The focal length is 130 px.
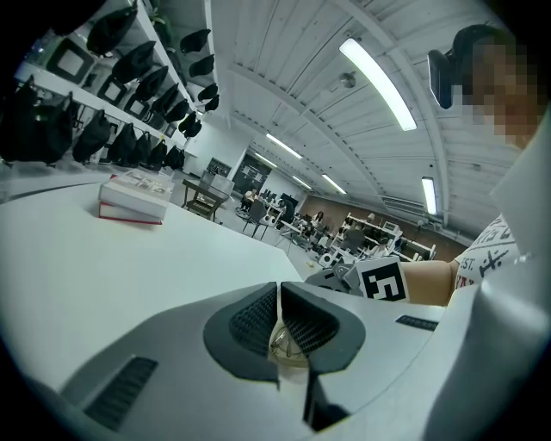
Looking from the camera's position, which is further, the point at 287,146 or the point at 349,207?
the point at 349,207

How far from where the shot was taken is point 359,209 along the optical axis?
4.166 meters

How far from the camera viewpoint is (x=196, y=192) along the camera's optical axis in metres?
1.957

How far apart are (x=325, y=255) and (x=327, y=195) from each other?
84.67 inches

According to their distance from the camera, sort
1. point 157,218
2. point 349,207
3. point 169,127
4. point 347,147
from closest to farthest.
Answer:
point 157,218, point 169,127, point 347,147, point 349,207

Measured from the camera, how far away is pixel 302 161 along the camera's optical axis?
425.7cm

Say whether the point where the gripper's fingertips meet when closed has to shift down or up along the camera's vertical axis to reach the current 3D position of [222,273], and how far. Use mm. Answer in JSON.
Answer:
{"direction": "down", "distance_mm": 79}

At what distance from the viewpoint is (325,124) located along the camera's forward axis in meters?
2.274

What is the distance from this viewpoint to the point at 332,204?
14.790 feet

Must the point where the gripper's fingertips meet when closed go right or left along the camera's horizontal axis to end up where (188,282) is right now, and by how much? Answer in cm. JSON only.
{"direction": "left", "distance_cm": 17.3}

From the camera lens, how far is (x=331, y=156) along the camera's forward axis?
336.5cm

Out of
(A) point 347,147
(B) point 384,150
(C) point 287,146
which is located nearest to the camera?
(B) point 384,150

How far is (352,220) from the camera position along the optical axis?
4075 mm

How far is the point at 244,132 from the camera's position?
4.140 meters

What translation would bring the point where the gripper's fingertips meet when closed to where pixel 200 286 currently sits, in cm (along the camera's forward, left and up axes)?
(10.3, 15.5, -7.8)

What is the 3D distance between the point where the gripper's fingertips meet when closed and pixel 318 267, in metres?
3.671

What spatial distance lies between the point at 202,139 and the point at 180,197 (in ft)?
8.974

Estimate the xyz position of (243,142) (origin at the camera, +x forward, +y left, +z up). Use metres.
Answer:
(4.249, 1.203, 2.767)

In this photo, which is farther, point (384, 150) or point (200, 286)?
point (384, 150)

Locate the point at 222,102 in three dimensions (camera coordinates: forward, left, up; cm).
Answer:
(259.5, 142.2, 308.6)

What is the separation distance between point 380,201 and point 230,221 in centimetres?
465.7

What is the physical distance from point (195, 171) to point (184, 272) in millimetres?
5048

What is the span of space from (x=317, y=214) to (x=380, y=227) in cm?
208.8

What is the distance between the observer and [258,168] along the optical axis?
4654mm

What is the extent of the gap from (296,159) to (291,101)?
236.7cm

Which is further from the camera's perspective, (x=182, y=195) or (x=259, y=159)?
(x=259, y=159)

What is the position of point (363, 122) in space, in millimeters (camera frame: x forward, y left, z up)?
(1679, -1504, 1654)
